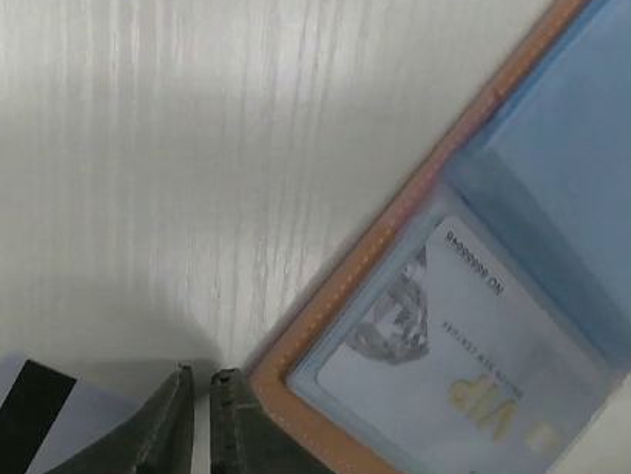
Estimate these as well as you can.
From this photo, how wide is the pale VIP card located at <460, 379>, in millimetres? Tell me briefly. 57 millimeters wide.
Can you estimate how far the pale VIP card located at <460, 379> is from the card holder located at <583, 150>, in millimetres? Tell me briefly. Somewhere around 66 millimeters.
